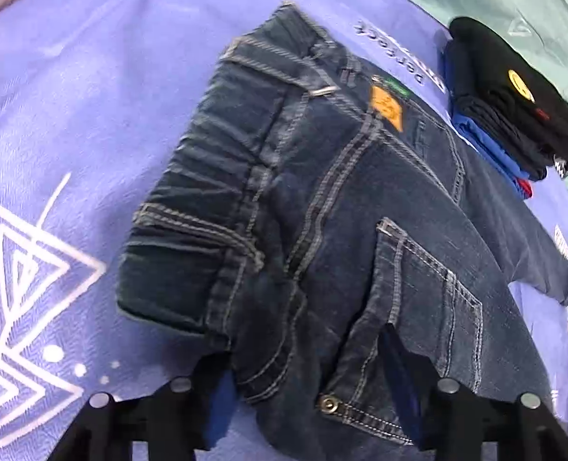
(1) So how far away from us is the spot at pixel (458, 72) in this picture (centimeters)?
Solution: Approximately 30 centimeters
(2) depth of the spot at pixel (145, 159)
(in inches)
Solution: Approximately 5 inches
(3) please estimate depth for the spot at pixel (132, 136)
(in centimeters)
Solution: Approximately 14 centimeters
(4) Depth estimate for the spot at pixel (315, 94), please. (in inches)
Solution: Approximately 6 inches
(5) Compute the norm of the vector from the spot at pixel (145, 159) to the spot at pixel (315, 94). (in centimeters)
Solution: Approximately 10 centimeters
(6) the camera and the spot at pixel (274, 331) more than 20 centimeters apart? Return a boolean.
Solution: False
